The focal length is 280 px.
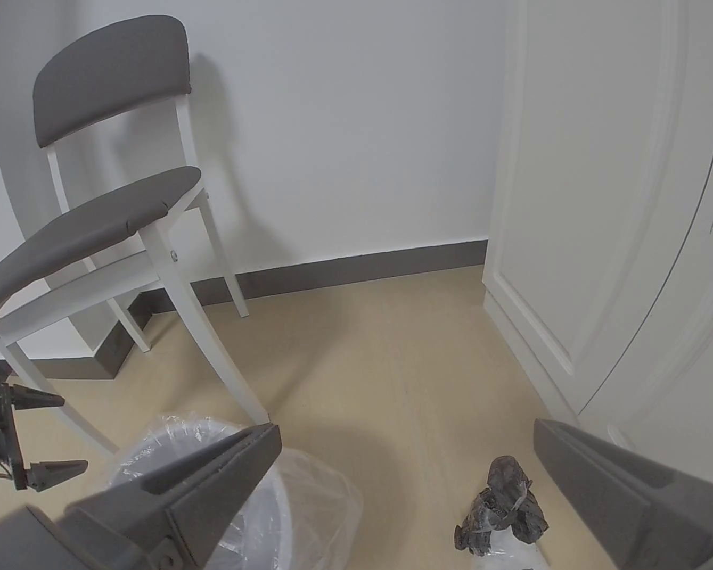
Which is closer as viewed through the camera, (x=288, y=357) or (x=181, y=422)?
(x=181, y=422)

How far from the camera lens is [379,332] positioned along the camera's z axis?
0.687 m

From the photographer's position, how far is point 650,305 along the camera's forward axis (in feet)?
0.633

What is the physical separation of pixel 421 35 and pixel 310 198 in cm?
49.4

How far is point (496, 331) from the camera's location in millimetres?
626

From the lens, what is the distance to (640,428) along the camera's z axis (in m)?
0.198

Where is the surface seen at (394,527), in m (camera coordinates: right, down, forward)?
(0.043, 0.367, 0.331)

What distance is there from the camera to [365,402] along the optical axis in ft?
1.732

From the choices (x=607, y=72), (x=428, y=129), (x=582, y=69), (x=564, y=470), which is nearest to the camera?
(x=564, y=470)

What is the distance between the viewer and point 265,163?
665 mm

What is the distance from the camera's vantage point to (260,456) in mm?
78

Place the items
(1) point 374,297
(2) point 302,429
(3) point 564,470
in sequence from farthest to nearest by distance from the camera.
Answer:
(1) point 374,297, (2) point 302,429, (3) point 564,470

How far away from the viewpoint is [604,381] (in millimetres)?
268

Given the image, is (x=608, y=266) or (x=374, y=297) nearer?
(x=608, y=266)

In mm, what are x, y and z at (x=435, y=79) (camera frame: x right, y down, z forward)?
(174, -506, 562)

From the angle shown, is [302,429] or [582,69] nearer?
[582,69]

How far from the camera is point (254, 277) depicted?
2.749 feet

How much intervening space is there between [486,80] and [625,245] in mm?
589

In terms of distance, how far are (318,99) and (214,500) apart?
725 millimetres

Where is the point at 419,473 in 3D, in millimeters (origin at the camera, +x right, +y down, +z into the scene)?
(95, 315, 395)

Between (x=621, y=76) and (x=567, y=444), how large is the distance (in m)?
0.368

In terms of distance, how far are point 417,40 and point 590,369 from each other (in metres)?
0.761

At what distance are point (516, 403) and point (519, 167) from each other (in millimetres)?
451
